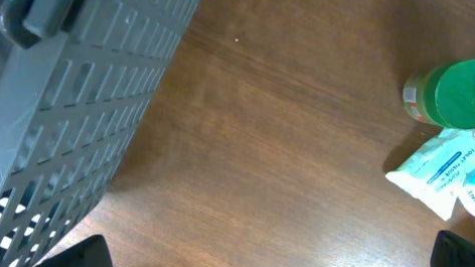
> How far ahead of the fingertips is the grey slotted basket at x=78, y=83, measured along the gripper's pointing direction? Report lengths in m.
0.105 m
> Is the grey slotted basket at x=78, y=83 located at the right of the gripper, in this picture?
no
